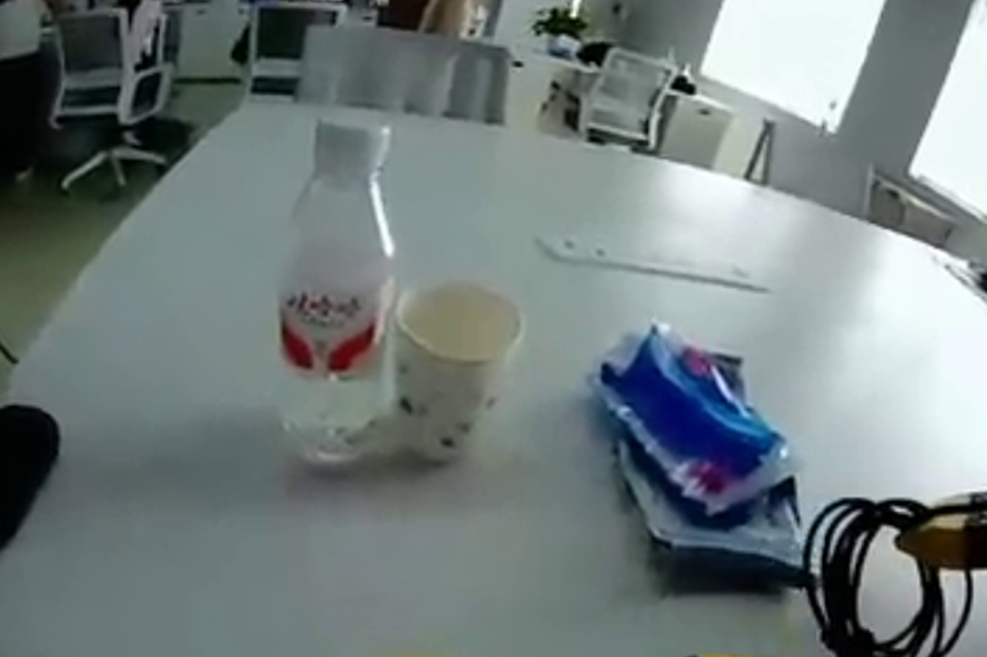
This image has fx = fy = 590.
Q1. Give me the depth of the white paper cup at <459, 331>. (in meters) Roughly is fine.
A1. 0.33 m

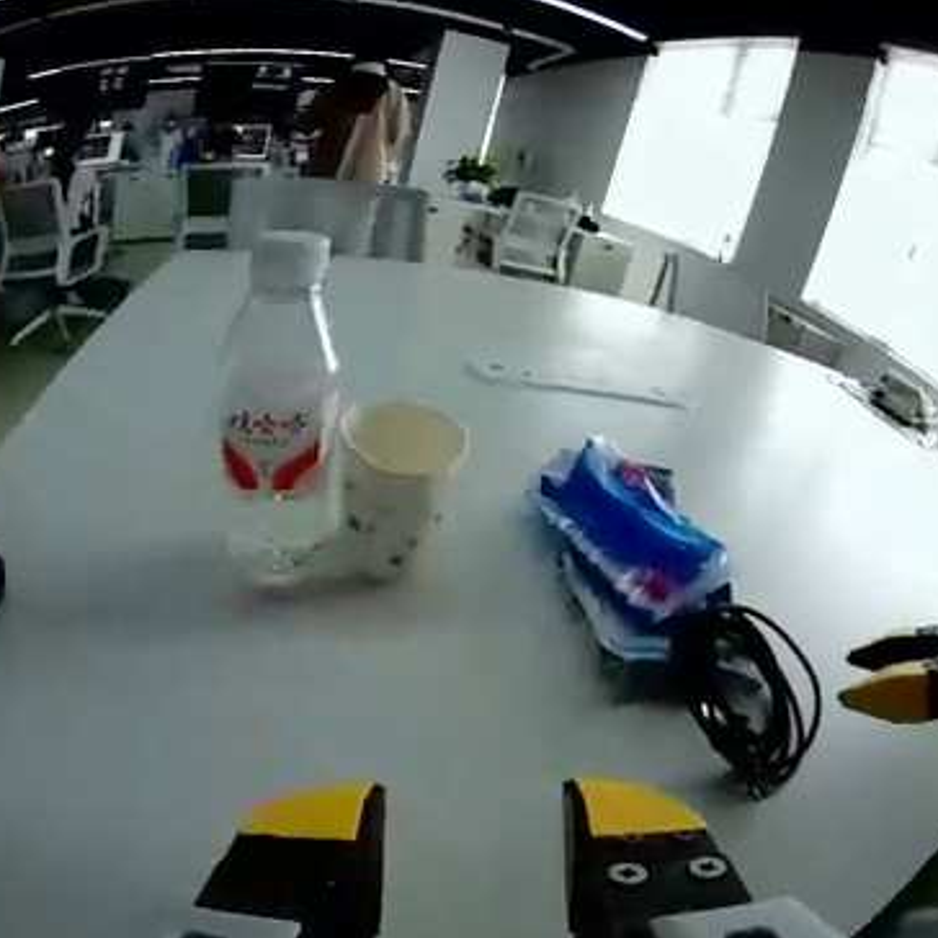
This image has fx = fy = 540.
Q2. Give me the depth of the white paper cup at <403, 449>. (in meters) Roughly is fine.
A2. 0.30 m

